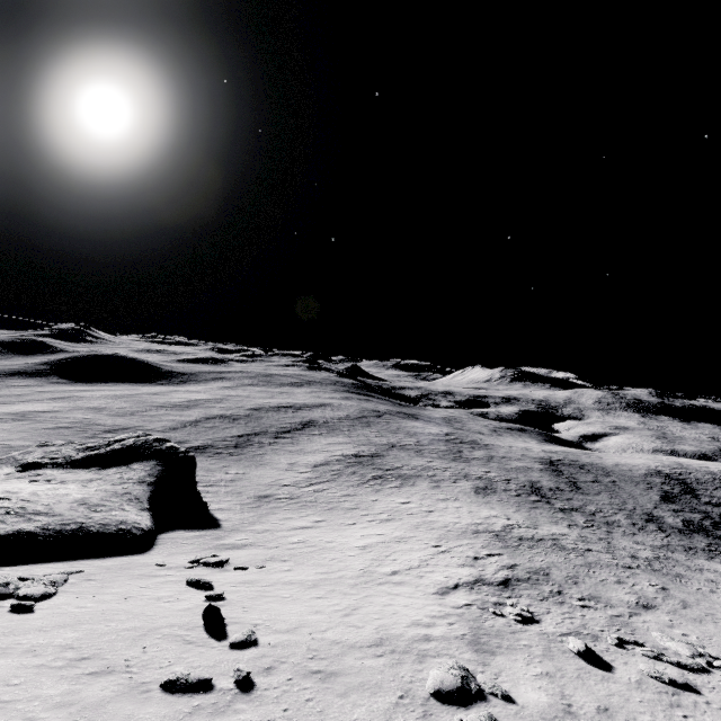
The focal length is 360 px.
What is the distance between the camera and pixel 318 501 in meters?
34.9

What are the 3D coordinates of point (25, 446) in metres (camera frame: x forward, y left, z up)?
(44.12, 41.02, -10.55)

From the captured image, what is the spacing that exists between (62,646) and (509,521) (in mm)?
31015

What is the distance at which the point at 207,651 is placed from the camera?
10.1m

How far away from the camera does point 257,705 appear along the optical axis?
8.25 m

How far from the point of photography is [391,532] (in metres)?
26.3

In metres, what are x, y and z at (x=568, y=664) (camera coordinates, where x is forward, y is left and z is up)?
(12.12, -6.99, -10.20)

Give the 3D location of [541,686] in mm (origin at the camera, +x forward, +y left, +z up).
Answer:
(10578, -5306, -9570)

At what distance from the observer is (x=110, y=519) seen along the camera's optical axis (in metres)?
21.9

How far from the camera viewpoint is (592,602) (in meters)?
18.4

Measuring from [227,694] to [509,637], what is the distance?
10.4 meters

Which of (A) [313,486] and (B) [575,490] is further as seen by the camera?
(B) [575,490]

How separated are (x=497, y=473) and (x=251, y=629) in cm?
4430

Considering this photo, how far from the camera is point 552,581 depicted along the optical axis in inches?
799

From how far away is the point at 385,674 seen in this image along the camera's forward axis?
10.2 meters

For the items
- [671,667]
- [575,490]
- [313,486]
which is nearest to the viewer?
[671,667]

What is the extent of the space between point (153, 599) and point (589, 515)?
1611 inches

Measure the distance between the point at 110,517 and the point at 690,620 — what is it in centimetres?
3215

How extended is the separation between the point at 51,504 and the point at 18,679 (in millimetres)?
18256

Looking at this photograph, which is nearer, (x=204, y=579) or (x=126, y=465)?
(x=204, y=579)

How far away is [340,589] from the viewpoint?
16312 mm

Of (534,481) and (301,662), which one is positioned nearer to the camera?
(301,662)

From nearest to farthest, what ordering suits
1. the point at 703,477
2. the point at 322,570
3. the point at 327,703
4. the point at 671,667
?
1. the point at 327,703
2. the point at 671,667
3. the point at 322,570
4. the point at 703,477
